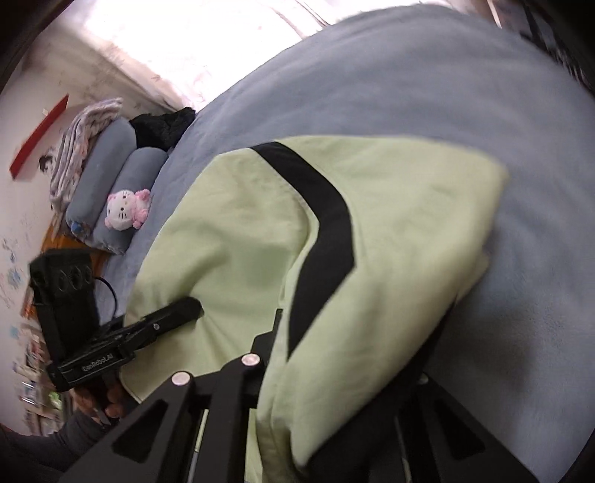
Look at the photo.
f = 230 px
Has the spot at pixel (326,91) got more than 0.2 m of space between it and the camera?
Yes

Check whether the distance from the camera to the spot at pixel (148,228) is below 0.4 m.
No

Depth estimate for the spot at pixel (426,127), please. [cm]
Roughly 18.4 cm from the viewpoint.

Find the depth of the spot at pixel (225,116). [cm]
The spot at pixel (225,116) sits about 61.1 cm away.

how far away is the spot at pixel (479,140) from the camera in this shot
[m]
That's 0.143 m.

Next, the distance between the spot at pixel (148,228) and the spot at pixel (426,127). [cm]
Somewhere around 80.4 cm.

